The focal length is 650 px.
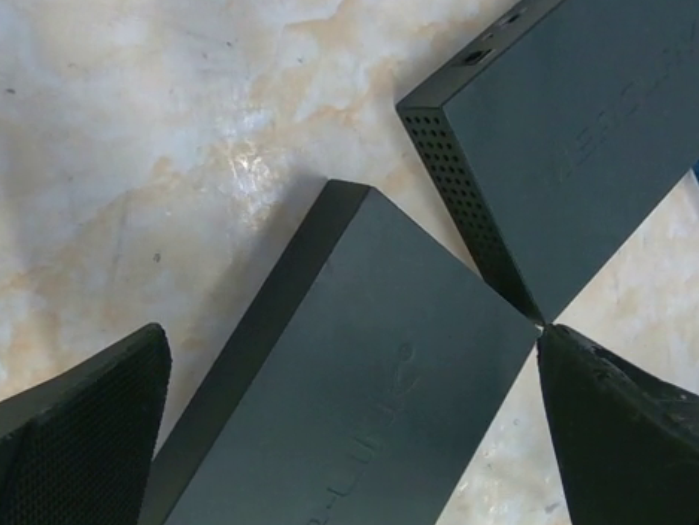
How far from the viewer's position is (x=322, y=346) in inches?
7.55

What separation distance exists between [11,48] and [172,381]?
101mm

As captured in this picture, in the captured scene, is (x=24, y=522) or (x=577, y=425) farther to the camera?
(x=577, y=425)

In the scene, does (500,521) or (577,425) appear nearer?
(577,425)

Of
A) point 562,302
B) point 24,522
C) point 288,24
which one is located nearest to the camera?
point 24,522

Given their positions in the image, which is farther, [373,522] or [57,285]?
[373,522]

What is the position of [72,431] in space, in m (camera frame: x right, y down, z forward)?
(-0.042, 0.026, 0.097)

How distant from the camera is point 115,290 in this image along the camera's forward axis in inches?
7.17

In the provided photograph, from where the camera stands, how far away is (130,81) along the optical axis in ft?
0.569

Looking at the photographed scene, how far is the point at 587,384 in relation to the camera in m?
0.118

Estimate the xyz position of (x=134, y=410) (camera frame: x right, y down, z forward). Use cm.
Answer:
(-4.1, 2.9, 12.4)

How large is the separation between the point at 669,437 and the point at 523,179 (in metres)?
0.146

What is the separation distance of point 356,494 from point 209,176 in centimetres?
11.2

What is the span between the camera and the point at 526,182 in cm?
22.4

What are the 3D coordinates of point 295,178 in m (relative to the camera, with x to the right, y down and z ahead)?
(-0.017, -0.027, 0.205)

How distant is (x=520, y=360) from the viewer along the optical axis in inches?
9.45

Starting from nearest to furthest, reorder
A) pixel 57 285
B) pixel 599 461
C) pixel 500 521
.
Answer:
pixel 599 461 < pixel 57 285 < pixel 500 521

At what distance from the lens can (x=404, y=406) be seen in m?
0.213

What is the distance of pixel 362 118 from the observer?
0.214 m

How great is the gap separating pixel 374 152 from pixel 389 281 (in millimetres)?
47

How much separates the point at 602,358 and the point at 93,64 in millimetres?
142

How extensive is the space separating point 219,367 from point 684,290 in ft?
0.847

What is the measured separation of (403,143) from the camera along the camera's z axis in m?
0.224
